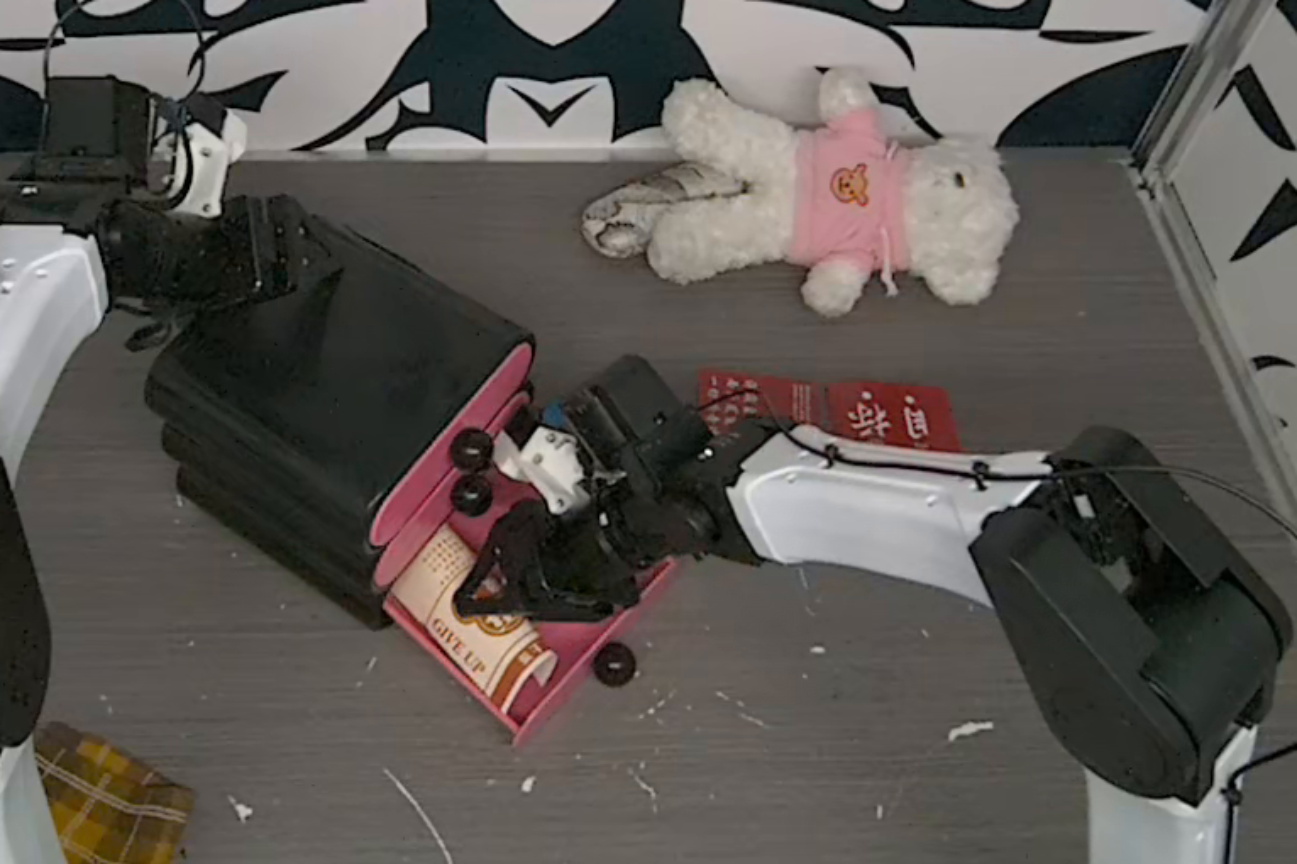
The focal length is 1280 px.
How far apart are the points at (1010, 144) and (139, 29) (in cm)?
84.0
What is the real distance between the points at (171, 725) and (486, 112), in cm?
62.5
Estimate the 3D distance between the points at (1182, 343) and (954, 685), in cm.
42.1
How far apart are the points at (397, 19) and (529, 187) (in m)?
0.201
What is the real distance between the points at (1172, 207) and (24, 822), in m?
1.156
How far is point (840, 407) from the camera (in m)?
1.059
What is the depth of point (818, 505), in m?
0.645
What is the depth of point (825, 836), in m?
0.848
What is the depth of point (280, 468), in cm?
82.3
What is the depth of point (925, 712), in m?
0.893
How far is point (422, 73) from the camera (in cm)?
119.7
